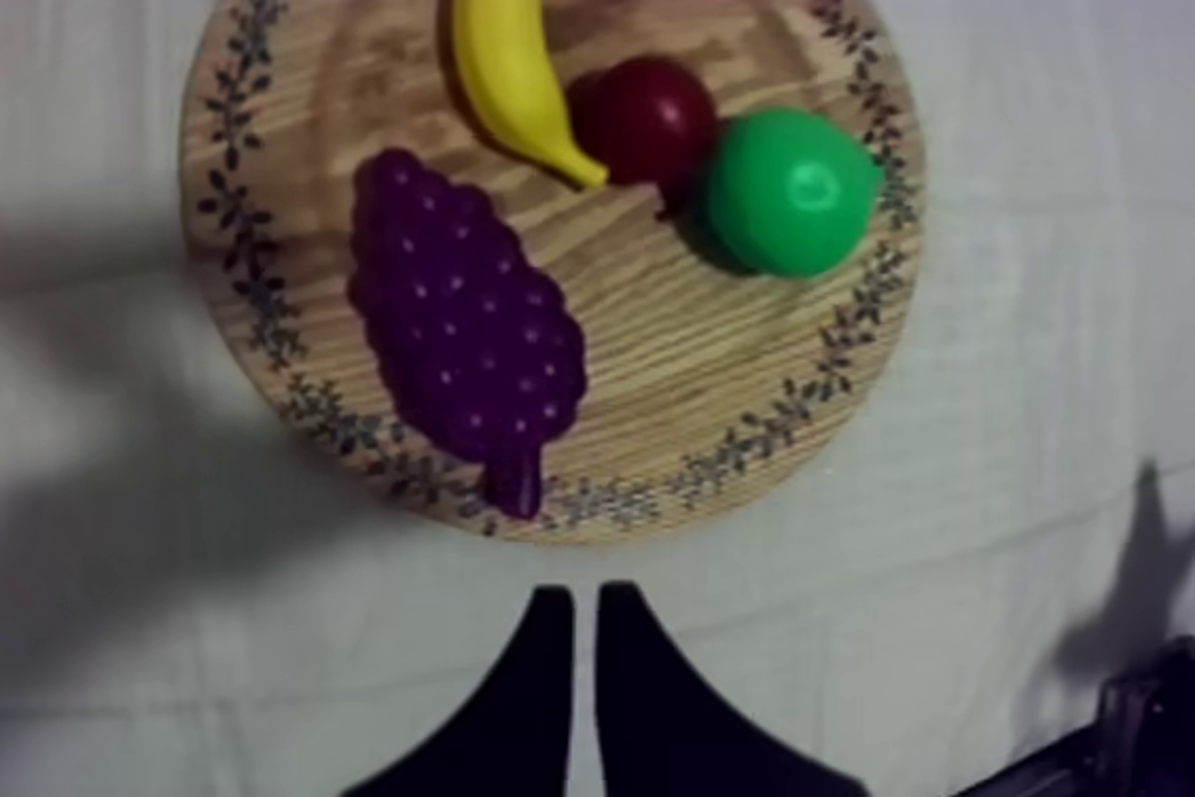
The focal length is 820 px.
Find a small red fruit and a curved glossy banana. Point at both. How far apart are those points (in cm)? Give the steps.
Small red fruit: at (647, 115), depth ≈ 29.3 cm
Curved glossy banana: at (513, 87), depth ≈ 29.8 cm
Difference in the image plane ≈ 5.2 cm
Depth difference = 29.8 - 29.3 = 0.5 cm
Distance = sqrt(difference in the image plane^2 + depth difference^2) = sqrt(5.2^2 + 0.5^2) = 5.2 cm
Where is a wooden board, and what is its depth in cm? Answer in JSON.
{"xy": [704, 369], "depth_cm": 34.9}
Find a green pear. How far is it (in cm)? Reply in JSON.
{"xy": [791, 193], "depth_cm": 29.7}
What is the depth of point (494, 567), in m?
0.338
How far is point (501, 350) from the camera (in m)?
0.293
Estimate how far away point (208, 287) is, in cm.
29.8
